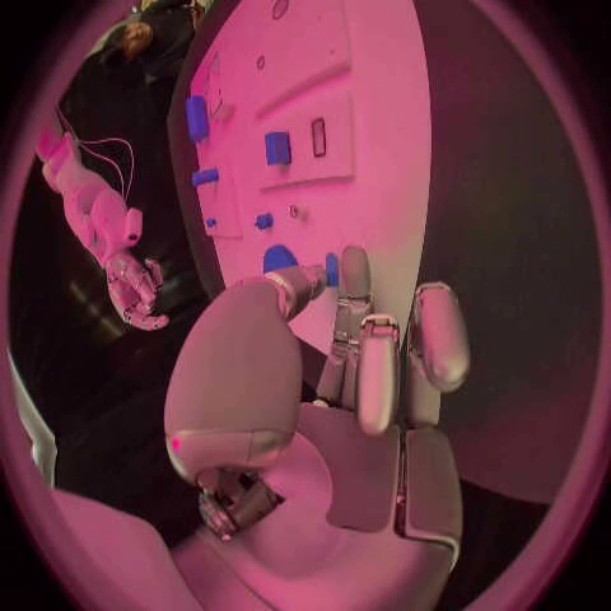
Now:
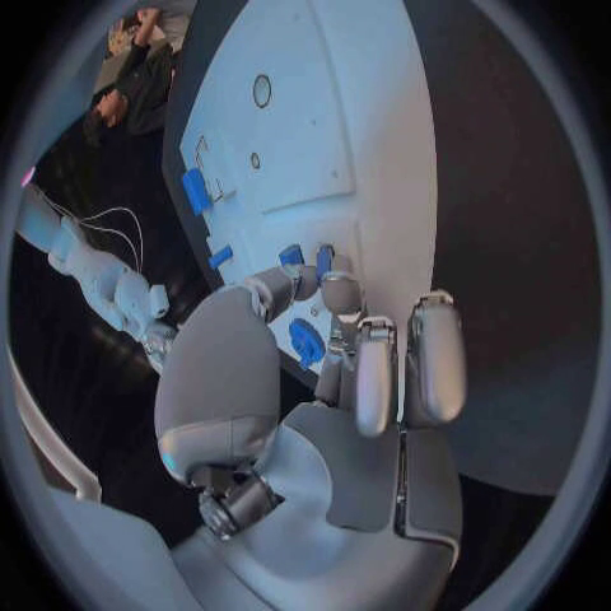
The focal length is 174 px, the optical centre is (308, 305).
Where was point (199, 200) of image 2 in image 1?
[196, 123]
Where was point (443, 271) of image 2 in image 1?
[443, 136]
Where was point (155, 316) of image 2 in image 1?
[126, 241]
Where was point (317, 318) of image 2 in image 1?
[296, 236]
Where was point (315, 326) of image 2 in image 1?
[292, 250]
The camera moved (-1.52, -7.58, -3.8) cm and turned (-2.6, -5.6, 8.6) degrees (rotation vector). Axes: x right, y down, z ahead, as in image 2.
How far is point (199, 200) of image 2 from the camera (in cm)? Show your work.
In image 1: (196, 123)
Lens distortion: too large to triangulate
Estimated depth ≈ 21.9 cm
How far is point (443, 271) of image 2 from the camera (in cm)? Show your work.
In image 1: (443, 136)
Lens distortion: too large to triangulate
Estimated depth ≈ 9.1 cm
